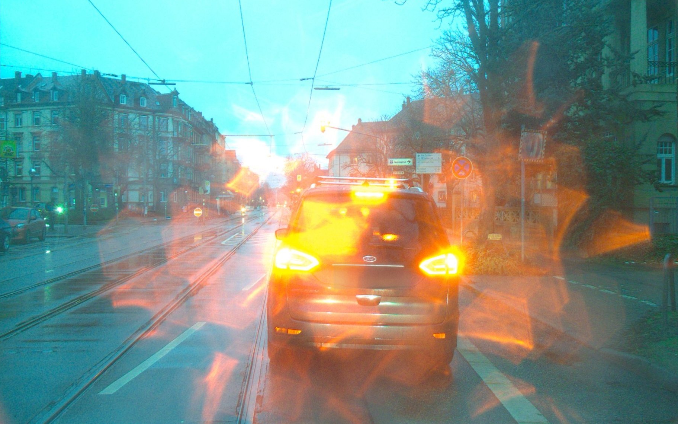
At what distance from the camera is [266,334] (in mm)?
5146

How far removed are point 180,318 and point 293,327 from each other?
3.66 meters

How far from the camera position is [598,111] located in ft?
65.2

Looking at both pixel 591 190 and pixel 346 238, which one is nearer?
pixel 346 238

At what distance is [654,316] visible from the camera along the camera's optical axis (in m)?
8.53

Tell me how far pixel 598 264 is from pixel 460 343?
1168 cm

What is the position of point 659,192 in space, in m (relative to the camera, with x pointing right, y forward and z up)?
(11.66, 21.75, 0.67)

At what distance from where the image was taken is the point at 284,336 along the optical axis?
5.15 meters

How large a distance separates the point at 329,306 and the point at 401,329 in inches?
25.1

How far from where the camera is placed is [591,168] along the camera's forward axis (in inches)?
641

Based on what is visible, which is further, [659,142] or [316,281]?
[659,142]

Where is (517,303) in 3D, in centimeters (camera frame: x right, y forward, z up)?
(305, 1030, -150)

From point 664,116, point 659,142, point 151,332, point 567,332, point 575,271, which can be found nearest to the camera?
point 151,332

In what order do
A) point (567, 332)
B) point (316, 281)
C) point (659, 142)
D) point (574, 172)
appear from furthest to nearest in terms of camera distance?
1. point (659, 142)
2. point (574, 172)
3. point (567, 332)
4. point (316, 281)

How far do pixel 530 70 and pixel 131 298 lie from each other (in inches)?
588

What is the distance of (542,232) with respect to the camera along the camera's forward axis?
20.1 meters

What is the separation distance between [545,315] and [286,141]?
130 feet

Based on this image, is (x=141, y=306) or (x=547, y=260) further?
(x=547, y=260)

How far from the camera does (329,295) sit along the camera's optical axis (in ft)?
16.8

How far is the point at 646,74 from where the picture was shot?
81.3 feet

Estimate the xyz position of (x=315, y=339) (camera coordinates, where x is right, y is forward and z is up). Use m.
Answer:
(-0.20, 5.01, -1.01)

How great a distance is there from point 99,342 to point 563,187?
14295 mm

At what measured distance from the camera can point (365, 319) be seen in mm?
5084
